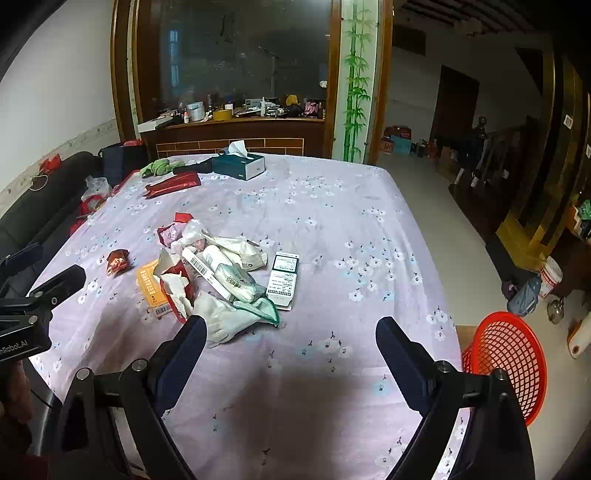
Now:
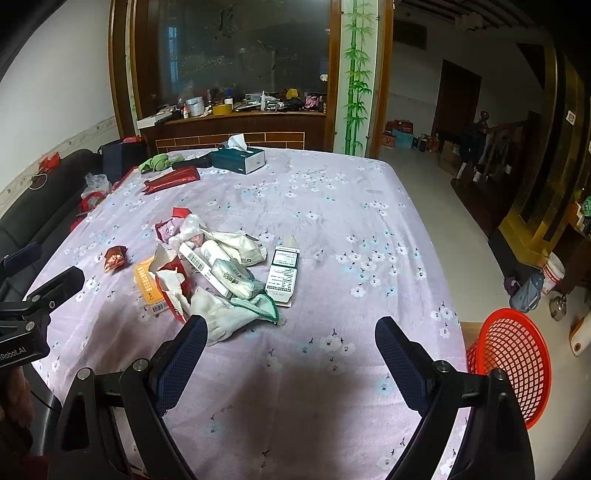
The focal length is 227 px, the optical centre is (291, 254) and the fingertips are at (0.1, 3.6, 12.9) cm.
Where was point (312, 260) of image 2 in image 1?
[311, 265]
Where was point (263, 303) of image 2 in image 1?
[264, 306]
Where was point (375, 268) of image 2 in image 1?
[372, 273]
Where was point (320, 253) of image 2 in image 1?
[319, 258]
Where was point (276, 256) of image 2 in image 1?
[276, 261]
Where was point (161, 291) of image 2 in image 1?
[165, 294]
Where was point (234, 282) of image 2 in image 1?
[237, 286]
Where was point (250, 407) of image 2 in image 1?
[250, 407]
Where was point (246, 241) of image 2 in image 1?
[247, 246]
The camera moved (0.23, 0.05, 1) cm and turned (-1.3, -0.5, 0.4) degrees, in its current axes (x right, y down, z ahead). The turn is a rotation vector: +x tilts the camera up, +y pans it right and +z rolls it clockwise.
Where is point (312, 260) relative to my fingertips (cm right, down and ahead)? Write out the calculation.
Match in image 1: (311, 265)
Lens distortion: small
Corrected for the turn = (311, 265) rotated by (1.3, 0.5, -0.4) degrees = (313, 260)
Parallax in x = 313 - 312 = 1 px, too small to triangulate
Estimated depth ≈ 35.7 cm
Right of the camera = (x - centre x) × depth / focal length = (312 - 291) × 35.7 / 227 = 3.3 cm
Down from the camera = (y - centre y) × depth / focal length = (260 - 254) × 35.7 / 227 = 0.9 cm
From the fingertips = (right, down, depth) - fingertips = (3.3, 0.9, 35.7) - (0.1, 3.6, 12.9) = (3.2, -2.7, 22.8) cm
If I closed now, would that point be between the fingertips? no
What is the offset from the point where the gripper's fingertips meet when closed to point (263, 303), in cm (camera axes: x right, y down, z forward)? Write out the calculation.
Match in image 1: (264, 306)
Lens distortion: small
Corrected for the turn = (264, 306) rotated by (1.3, 0.5, -0.4) degrees = (266, 301)
Parallax in x = 266 - 263 = 3 px, too small to triangulate
Estimated depth ≈ 24.4 cm
Right of the camera = (x - centre x) × depth / focal length = (263 - 291) × 24.4 / 227 = -3.0 cm
Down from the camera = (y - centre y) × depth / focal length = (303 - 254) × 24.4 / 227 = 5.3 cm
From the fingertips = (right, down, depth) - fingertips = (-3.0, 5.3, 24.4) - (0.1, 3.6, 12.9) = (-3.1, 1.7, 11.5) cm
If I closed now, would that point be between the fingertips? no
